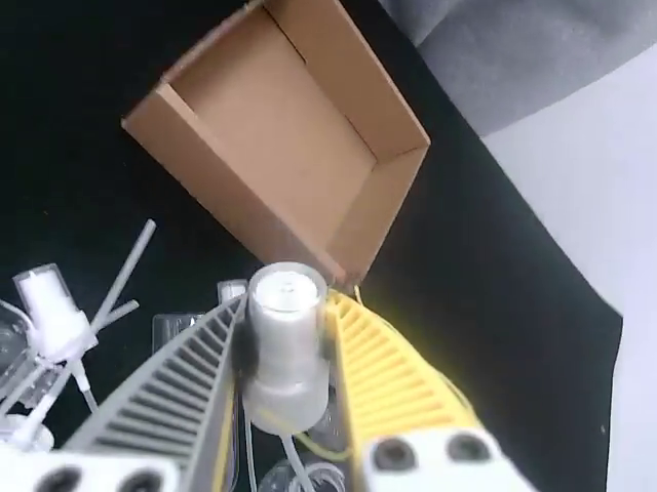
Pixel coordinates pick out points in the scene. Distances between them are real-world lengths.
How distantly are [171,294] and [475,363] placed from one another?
297 mm

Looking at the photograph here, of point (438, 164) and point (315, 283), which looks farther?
point (438, 164)

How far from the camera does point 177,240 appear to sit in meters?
0.27

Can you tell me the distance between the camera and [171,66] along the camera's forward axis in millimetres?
286

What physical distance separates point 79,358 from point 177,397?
6.29 inches

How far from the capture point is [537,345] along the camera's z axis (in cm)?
51.0

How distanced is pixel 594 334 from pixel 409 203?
37.3 cm

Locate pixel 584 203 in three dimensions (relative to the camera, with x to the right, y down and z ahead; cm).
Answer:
(37.4, -4.9, 65.5)

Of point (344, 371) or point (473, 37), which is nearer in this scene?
point (344, 371)

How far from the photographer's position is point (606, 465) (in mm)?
566

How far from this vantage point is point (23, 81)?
23.3 centimetres

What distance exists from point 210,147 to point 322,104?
0.521 ft

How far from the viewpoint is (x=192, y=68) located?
29.7 cm

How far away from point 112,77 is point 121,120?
0.99 inches

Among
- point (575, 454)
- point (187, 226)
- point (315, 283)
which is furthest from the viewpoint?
point (575, 454)

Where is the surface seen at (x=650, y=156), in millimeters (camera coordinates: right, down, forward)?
(421, -104, 589)

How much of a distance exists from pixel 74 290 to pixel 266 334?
157 mm

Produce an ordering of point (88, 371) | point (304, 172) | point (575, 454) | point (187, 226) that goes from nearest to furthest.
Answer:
point (88, 371) < point (187, 226) < point (304, 172) < point (575, 454)

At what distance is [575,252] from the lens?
68.1cm

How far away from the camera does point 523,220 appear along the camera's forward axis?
1.767ft

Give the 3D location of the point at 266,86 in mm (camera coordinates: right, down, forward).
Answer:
(-36, -109, 335)

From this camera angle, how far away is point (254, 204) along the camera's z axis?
25.2 centimetres
